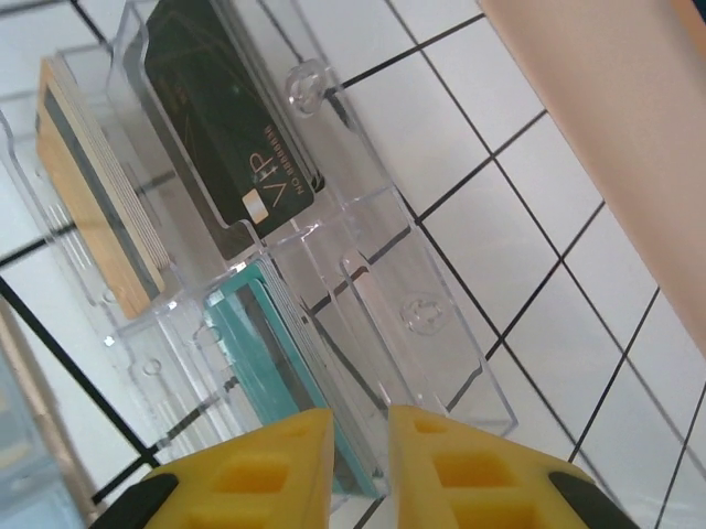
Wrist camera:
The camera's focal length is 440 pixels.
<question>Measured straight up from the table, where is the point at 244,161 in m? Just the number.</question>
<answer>0.079</answer>
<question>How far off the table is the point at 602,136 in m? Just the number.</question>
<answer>0.018</answer>
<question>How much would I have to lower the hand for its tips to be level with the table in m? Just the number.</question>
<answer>0.131</answer>
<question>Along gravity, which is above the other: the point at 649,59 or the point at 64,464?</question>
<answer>point at 649,59</answer>
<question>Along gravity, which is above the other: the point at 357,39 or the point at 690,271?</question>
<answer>point at 690,271</answer>
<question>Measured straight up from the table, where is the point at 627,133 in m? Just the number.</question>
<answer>0.035</answer>
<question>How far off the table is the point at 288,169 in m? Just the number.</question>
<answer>0.092</answer>
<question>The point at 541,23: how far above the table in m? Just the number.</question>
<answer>0.024</answer>
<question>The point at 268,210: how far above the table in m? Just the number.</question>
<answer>0.077</answer>
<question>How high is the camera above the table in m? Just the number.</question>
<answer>0.218</answer>
